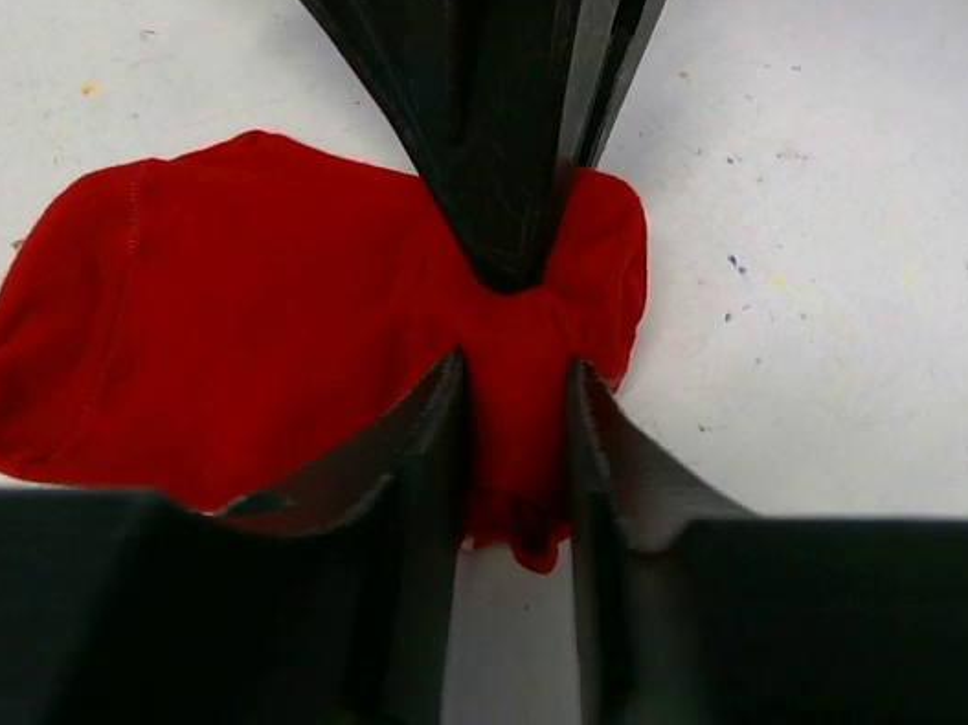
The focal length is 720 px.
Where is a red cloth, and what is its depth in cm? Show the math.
Location: (210, 312)
Opposite edges: (10, 272), (618, 380)
Size in pixels = √((618 - 10)² + (380 - 272)²) = 618 px
Real size ≈ 12.8 cm
Depth = focal length · real size / size in pixels = 720 · 12.8 / 618 = 14.9 cm
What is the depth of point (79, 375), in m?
0.145
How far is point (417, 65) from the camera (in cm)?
13.7
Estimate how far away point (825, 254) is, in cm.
20.3
